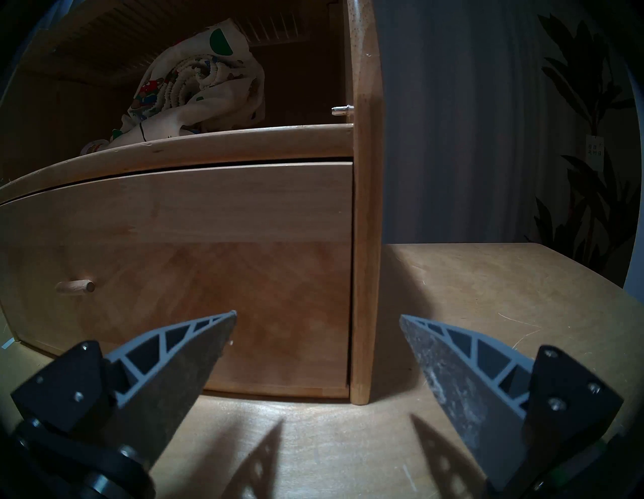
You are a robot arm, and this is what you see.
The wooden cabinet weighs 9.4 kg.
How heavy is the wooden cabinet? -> The wooden cabinet weighs 9.4 kg.
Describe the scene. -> A small wooden cabinet with a closed lower drawer and an open upper compartment holding a bundle of pale fabric stands on a light wood surface. Two gripper fingers reach in from the bottom corners. Behind are a bluish-grey curtain-like backdrop and a dark leafy plant.
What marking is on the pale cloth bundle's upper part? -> A green patch
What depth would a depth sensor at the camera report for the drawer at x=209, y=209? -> About 0.121 meters.
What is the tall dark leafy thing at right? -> A plant
